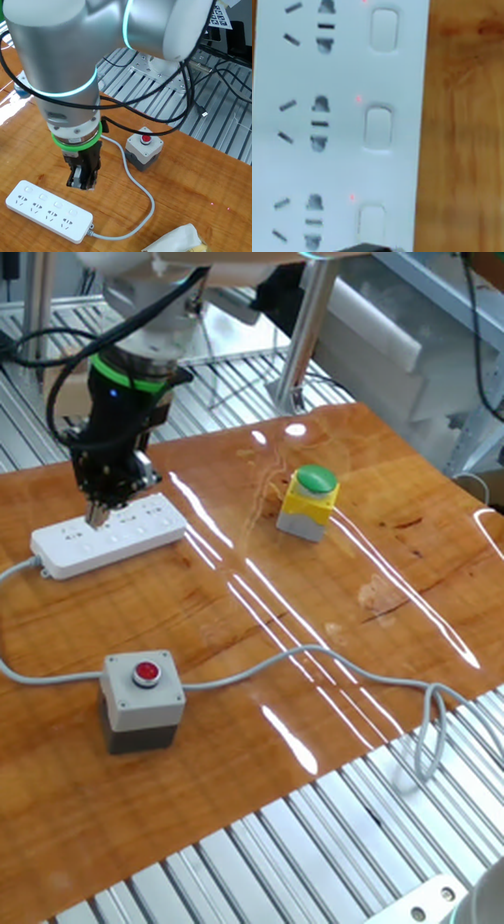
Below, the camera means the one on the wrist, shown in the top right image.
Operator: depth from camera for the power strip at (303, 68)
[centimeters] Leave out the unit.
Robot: 27.0
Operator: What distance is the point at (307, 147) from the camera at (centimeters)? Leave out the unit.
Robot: 27.3
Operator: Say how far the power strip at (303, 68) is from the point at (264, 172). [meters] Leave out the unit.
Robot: 0.048
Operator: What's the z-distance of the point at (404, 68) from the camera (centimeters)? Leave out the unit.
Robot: 27.7
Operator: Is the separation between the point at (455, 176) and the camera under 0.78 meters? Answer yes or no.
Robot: yes
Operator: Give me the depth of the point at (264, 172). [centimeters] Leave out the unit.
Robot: 27.2
